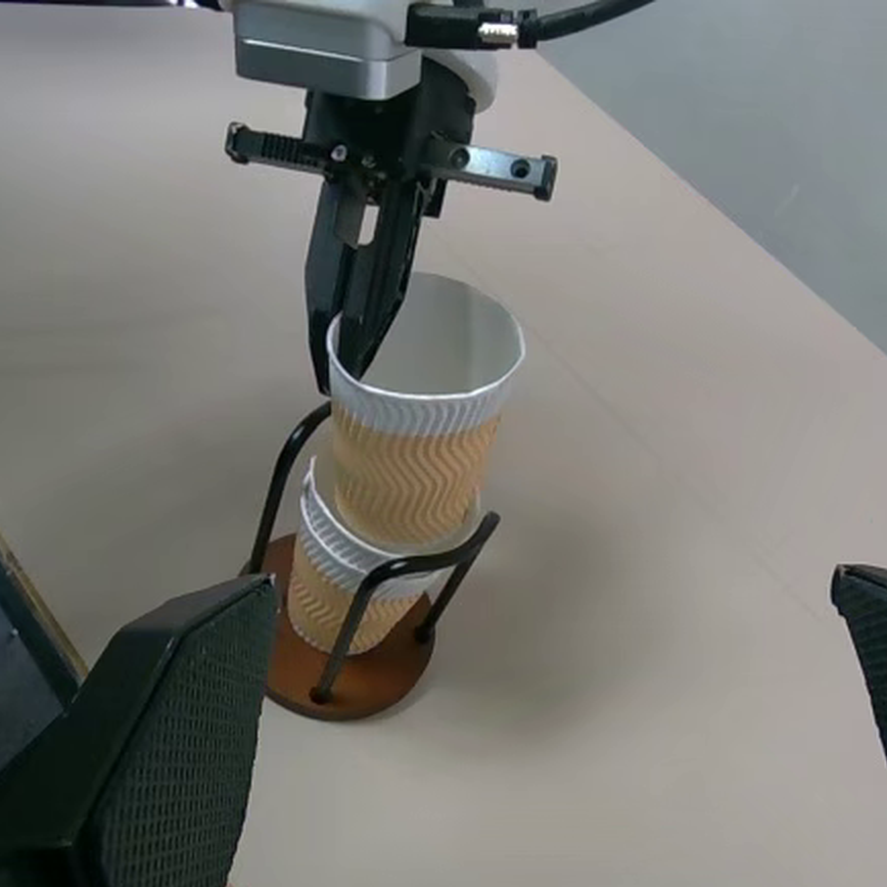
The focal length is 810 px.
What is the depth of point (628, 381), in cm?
60.8
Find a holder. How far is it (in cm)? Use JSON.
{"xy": [379, 679], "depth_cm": 37.8}
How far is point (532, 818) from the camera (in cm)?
37.0
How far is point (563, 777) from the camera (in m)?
0.387
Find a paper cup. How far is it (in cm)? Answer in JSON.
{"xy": [419, 419], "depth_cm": 26.7}
